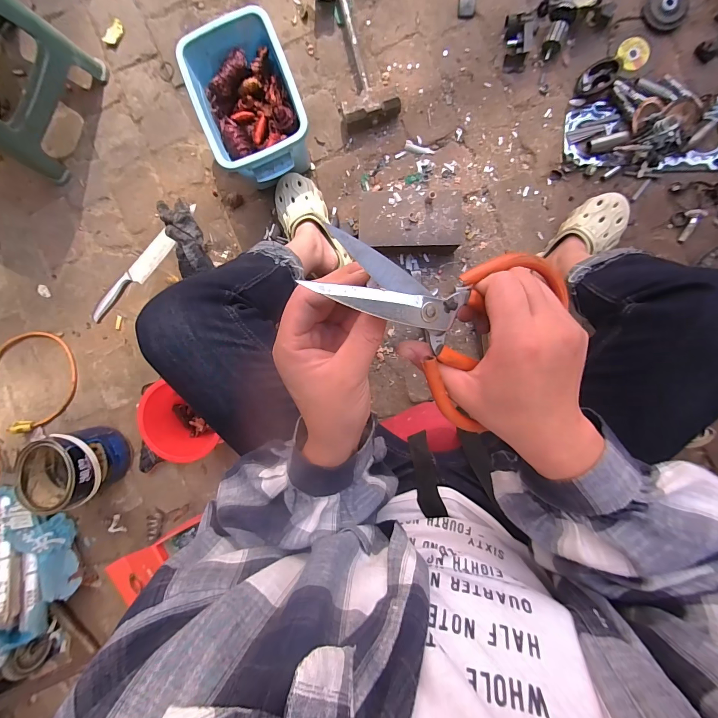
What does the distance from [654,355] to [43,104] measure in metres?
1.13

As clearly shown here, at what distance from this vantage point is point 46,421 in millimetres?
857

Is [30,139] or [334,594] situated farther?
[30,139]

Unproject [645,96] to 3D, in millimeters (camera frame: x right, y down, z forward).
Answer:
(565, -518, 654)

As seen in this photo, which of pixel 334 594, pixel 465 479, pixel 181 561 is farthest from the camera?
pixel 465 479

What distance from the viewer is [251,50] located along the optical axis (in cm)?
64.5

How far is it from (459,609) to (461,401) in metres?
0.14

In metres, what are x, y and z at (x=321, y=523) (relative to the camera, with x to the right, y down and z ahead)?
(-0.032, 0.140, 0.283)

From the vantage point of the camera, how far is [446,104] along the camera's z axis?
2.356ft

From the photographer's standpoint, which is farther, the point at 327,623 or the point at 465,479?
the point at 465,479

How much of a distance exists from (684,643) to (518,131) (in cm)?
84.5

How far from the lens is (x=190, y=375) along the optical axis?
14.22 inches

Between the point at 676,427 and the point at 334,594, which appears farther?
the point at 676,427

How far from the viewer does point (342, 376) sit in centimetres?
22.0

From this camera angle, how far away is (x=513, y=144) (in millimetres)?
715

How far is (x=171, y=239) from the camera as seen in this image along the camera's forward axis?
62.7cm

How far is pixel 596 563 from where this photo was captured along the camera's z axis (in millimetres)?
244

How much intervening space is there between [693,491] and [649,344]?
149 millimetres

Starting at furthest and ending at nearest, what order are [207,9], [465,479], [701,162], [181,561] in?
[207,9]
[701,162]
[465,479]
[181,561]

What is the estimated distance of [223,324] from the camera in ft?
1.22

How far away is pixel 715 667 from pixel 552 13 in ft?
3.26

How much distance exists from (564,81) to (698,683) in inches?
36.59

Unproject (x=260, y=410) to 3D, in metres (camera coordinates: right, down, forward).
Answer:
(-0.117, 0.061, 0.393)
